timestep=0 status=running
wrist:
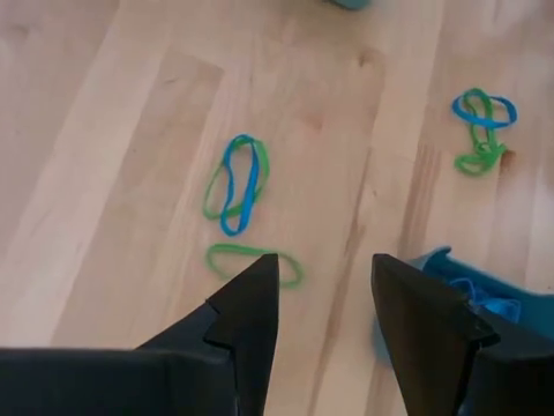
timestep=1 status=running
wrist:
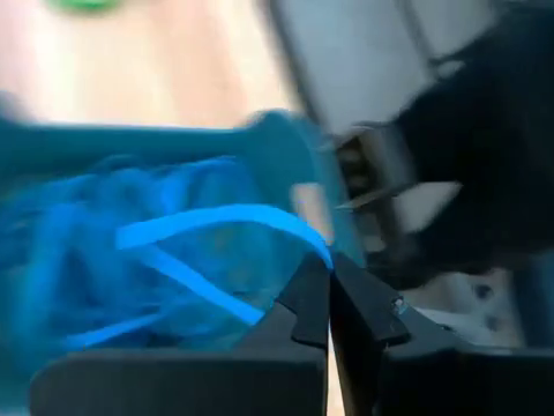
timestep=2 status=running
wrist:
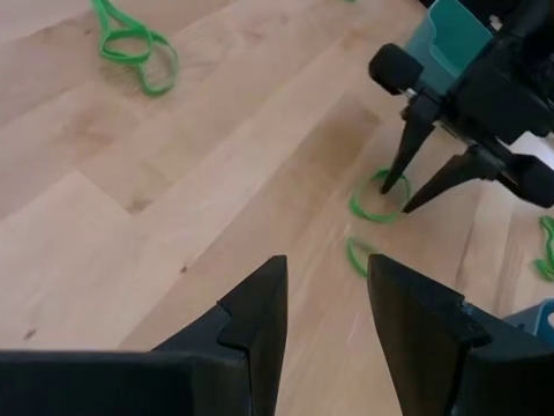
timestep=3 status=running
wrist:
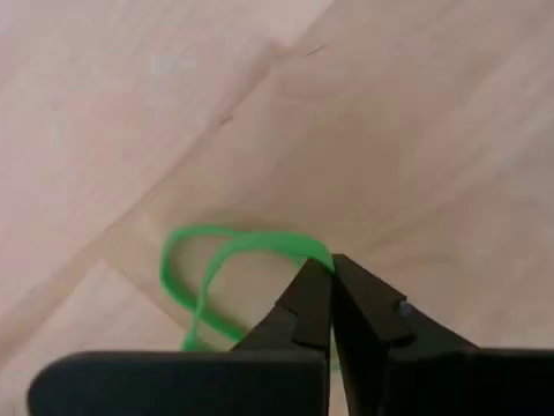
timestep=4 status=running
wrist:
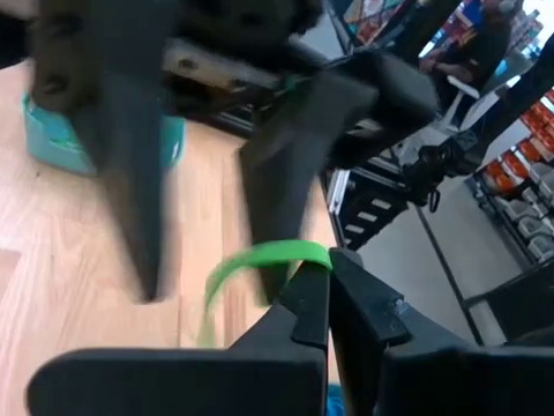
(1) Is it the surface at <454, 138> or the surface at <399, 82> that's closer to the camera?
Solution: surface at <399, 82>
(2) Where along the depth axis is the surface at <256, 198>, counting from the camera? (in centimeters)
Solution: 13.7
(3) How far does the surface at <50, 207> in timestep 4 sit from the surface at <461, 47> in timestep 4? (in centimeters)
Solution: 307.3
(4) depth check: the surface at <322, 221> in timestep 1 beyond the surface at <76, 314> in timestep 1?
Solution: Yep
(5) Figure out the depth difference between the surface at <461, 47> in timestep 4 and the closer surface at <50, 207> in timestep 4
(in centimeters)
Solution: 234.9
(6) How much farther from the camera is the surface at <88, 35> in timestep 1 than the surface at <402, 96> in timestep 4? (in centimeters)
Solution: 7.3
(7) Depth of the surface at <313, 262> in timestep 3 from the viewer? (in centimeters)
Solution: 9.9
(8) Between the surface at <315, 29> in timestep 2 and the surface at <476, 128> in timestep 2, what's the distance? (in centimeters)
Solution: 20.6
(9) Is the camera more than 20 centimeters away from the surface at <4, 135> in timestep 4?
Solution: Yep
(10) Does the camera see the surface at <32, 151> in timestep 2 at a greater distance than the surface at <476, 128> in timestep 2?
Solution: Nope
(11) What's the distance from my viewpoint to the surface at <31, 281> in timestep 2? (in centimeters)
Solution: 20.1
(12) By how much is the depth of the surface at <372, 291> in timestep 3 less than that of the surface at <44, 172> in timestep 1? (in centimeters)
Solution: 9.0
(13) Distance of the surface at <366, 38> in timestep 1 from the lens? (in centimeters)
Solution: 176.7
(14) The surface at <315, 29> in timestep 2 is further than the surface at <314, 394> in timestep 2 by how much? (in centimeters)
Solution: 16.8
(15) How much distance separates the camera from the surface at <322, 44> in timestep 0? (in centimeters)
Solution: 34.1
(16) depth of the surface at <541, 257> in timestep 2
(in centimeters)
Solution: 40.6
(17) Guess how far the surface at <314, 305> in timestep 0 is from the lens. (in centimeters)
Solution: 29.6
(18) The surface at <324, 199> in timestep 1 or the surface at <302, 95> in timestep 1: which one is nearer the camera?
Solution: surface at <324, 199> in timestep 1
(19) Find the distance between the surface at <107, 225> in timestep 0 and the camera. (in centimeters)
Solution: 27.2
